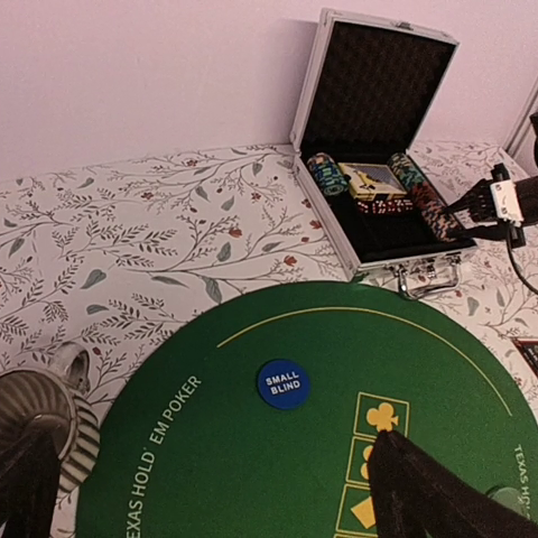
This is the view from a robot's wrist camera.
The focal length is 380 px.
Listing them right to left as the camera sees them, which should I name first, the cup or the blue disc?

the blue disc

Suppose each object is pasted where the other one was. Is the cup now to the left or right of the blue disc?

right

